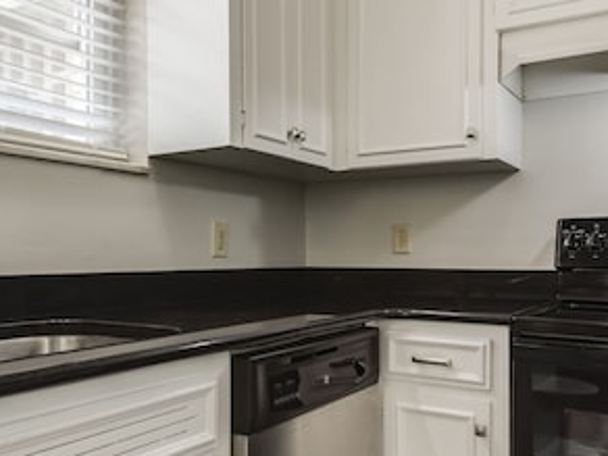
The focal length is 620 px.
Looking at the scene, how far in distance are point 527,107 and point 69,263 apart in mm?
1660

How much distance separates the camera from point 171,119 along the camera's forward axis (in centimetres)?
190

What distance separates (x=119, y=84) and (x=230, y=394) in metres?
1.12

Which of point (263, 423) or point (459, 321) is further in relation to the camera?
point (459, 321)

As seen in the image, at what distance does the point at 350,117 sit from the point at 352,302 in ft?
2.26

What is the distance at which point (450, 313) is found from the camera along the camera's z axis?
1.80m

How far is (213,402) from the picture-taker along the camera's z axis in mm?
1257

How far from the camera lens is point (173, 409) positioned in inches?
45.7

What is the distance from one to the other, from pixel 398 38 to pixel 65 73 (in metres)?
1.13

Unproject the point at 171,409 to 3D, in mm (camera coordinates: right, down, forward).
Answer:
(-251, 344, 1157)

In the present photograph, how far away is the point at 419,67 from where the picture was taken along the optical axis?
2.20 metres

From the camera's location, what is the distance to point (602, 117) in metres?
2.16

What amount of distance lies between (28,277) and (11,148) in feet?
1.07

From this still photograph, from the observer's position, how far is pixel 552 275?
219cm

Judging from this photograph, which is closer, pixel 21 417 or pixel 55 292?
pixel 21 417

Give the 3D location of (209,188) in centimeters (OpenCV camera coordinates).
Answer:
(-33, -13, 219)

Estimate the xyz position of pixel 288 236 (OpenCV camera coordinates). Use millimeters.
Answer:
(-67, 39, 2599)

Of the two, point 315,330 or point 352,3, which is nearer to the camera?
point 315,330

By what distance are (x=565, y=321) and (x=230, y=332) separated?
88cm

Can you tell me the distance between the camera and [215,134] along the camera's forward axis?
5.99ft

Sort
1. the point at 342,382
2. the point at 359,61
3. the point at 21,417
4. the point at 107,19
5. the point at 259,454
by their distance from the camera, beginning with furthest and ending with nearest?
1. the point at 359,61
2. the point at 107,19
3. the point at 342,382
4. the point at 259,454
5. the point at 21,417

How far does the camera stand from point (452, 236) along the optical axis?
7.86 feet

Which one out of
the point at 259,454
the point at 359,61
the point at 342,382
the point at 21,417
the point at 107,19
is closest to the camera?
the point at 21,417
